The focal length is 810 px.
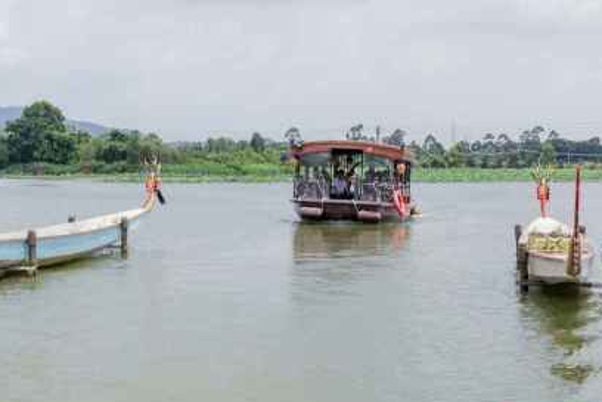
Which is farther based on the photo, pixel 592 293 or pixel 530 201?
pixel 530 201

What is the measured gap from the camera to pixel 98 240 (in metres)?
20.4

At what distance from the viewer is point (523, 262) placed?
1632cm

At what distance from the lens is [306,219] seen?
3202 centimetres

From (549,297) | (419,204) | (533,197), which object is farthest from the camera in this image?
(533,197)

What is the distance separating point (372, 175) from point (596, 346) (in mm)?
21340

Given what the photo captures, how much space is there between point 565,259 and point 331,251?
9508 millimetres

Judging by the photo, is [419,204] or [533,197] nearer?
[419,204]

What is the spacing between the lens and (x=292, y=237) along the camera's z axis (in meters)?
27.8

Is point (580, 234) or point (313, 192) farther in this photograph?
point (313, 192)

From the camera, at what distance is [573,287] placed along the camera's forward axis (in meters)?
16.1

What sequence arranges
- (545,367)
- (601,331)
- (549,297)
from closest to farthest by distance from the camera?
(545,367)
(601,331)
(549,297)

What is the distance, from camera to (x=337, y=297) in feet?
52.1

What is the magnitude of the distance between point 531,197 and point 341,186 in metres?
32.1

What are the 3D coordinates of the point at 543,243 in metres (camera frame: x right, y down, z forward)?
(4.59, 0.79, 15.96)

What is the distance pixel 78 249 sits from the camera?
63.1ft

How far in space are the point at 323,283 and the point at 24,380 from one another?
8.98 metres

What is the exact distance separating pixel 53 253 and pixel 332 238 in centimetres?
1146

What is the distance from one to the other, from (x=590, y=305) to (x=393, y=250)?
9358 millimetres

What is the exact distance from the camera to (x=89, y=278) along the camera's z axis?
1753 cm

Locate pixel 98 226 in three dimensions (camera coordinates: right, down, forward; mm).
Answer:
(-5244, 674, 20765)

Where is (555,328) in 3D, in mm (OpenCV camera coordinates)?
(3957, 1988, 13196)

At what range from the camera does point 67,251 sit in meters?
18.7
